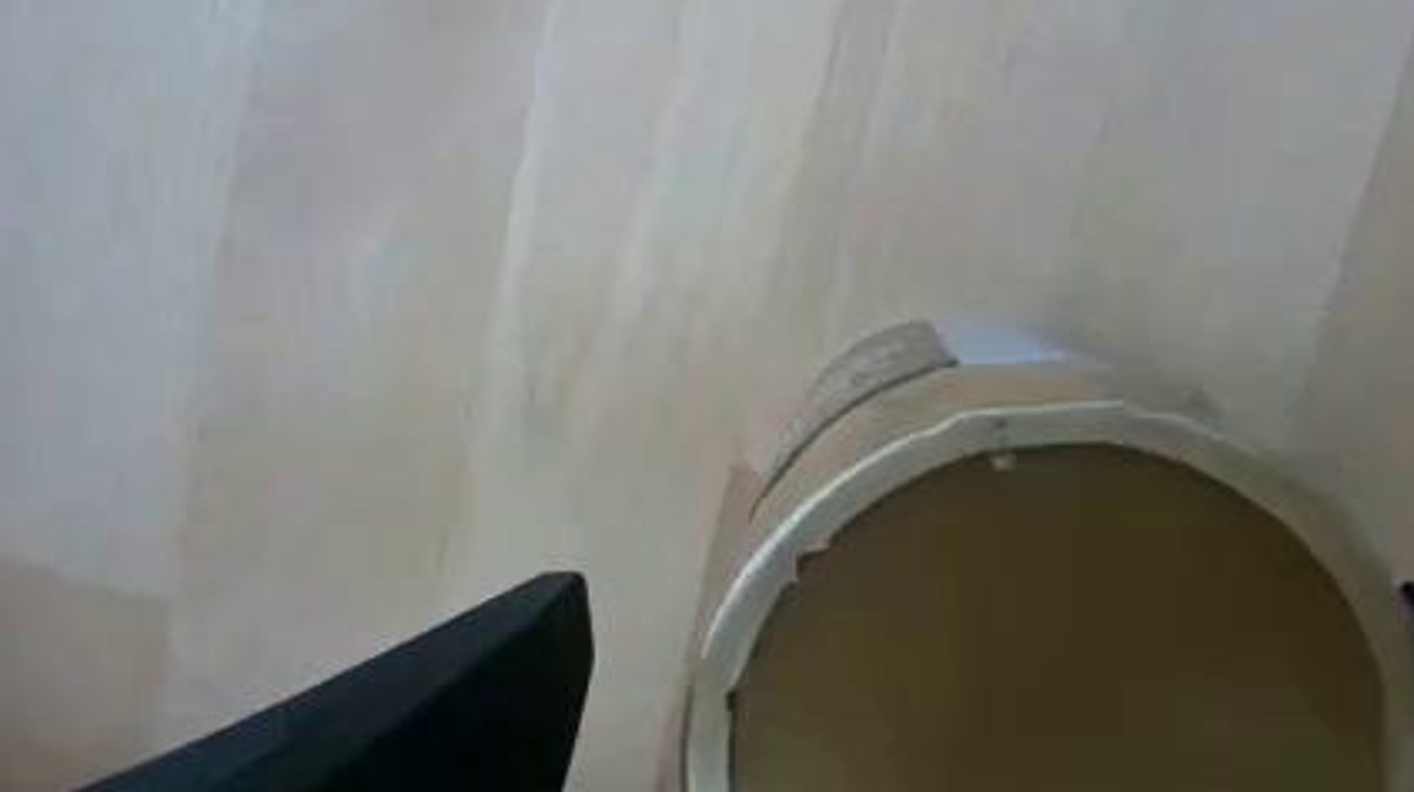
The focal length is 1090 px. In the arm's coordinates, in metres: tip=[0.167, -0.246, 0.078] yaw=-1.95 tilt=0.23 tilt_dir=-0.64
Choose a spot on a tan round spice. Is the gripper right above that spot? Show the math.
Tan round spice: at (1057, 700)
Where the gripper would land: (965, 632)
Offset right in the image: about 0.003 m
Offset up in the image: about 0.002 m
Image right, in the arm's axes = (cos(yaw), sin(yaw)) = (cos(-1.95), sin(-1.95)) = (-0.370, -0.929)
Image up, in the arm's axes = (-sin(yaw), cos(yaw)) = (0.929, -0.370)
Move = offset right * image right + offset up * image up = 0.003 * (-0.370, -0.929) + 0.002 * (0.929, -0.370) = (0.001, -0.004) m
Target = tip + move = (0.167, -0.246) + (0.001, -0.004) = (0.168, -0.250) m
Length of the move = sqrt(0.001^2 + (-0.004)^2) = 0.004 m
Lined up (within 0.02 m)? 0.004 < 0.02, so yes
